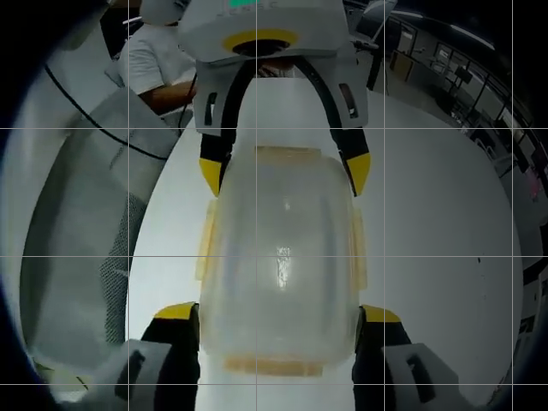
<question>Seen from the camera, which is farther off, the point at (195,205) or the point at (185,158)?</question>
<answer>point at (185,158)</answer>
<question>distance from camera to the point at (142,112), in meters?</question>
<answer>0.213</answer>
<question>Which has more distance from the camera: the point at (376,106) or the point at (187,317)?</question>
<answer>point at (376,106)</answer>
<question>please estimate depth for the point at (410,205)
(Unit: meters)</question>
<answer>0.215</answer>
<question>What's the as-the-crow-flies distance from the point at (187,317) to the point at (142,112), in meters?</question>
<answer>0.332</answer>
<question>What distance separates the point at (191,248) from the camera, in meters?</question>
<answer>0.197</answer>
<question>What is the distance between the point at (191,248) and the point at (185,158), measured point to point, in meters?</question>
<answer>0.159</answer>
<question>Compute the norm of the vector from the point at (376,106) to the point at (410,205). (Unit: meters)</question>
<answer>0.293</answer>
